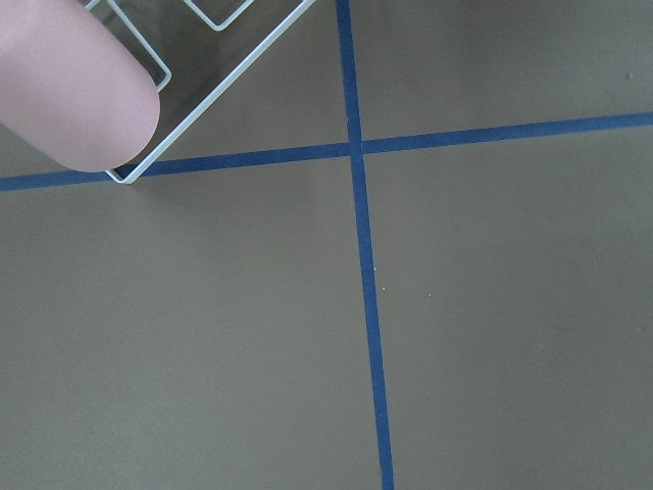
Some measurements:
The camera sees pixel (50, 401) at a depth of 14 in.
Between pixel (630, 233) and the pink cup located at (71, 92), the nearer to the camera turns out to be the pink cup located at (71, 92).
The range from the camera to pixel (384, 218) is 14 in.
